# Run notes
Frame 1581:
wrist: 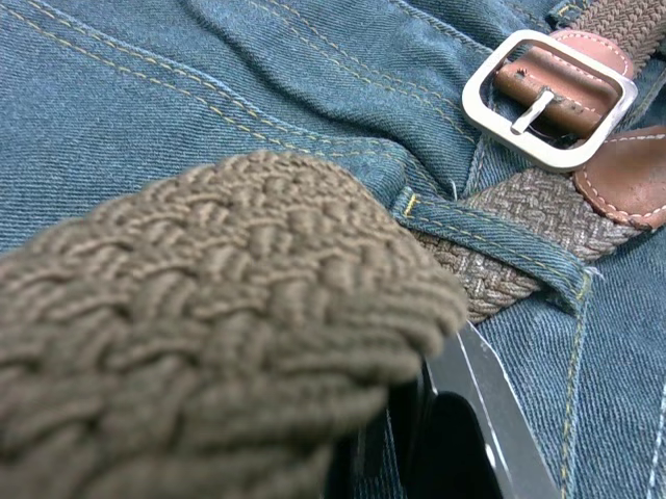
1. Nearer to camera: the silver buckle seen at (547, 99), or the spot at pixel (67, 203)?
the spot at pixel (67, 203)
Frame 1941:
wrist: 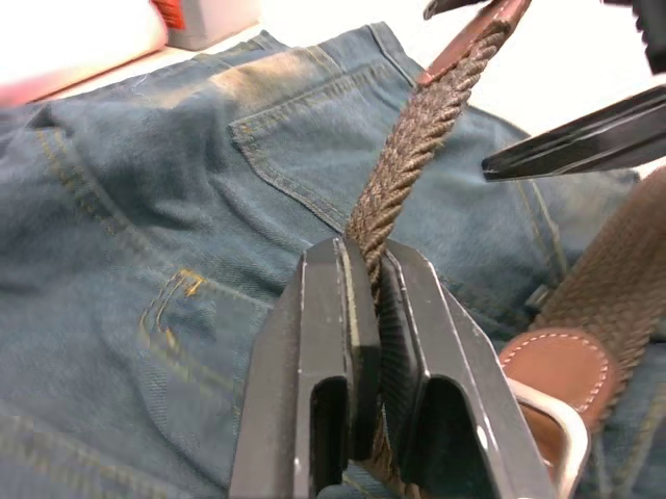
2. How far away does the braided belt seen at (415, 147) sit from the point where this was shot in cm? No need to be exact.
8 cm
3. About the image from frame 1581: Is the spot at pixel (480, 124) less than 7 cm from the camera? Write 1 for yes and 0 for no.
0
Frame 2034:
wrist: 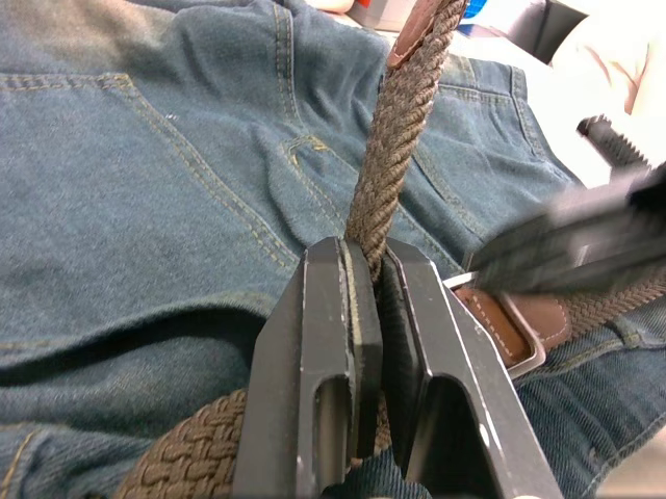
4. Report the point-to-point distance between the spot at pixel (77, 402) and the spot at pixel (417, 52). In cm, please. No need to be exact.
12 cm
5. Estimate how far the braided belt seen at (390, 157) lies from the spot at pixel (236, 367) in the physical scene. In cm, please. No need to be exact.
9 cm
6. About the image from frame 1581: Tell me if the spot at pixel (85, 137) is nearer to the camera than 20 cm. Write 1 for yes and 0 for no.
1
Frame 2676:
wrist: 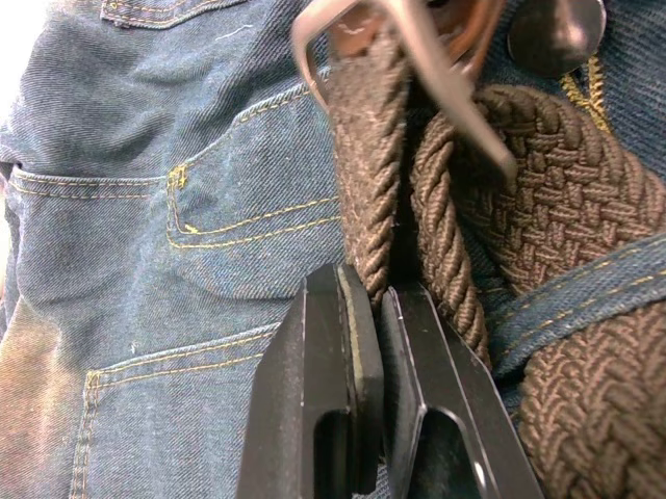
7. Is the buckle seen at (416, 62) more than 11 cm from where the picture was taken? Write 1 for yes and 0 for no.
0
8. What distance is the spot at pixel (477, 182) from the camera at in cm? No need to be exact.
8 cm
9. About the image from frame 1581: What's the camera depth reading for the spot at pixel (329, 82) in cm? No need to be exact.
13 cm
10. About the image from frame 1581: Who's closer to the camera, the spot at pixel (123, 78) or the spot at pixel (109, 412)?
the spot at pixel (109, 412)
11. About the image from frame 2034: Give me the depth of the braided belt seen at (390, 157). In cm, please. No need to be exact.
8 cm
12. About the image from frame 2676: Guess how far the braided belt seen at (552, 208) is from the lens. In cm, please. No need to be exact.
8 cm
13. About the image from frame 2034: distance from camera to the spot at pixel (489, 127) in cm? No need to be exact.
37 cm
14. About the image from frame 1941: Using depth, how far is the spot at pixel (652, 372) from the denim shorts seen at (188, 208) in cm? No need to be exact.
21 cm
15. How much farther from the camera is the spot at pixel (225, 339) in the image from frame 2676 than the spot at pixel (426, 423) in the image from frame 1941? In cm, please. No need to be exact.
6 cm
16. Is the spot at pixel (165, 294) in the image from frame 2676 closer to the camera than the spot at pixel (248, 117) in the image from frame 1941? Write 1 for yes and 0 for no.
1
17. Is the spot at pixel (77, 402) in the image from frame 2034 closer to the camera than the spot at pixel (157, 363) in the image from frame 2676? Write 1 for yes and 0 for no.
1
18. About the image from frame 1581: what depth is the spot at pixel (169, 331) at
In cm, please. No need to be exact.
7 cm
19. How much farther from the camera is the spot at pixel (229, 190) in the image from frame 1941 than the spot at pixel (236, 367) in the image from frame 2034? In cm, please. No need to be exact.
9 cm
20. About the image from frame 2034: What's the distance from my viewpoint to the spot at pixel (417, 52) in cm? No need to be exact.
9 cm
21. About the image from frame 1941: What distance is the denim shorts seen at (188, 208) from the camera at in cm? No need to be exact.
21 cm
